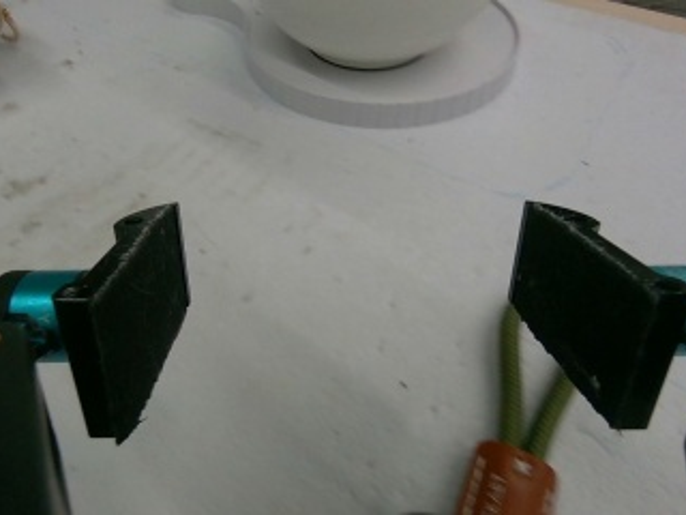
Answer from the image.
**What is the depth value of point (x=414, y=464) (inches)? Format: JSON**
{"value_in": 5.7}

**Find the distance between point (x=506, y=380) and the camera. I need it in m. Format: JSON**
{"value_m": 0.160}

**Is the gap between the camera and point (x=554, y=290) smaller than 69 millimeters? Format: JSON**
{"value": false}

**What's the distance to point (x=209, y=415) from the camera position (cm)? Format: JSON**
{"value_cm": 15.3}

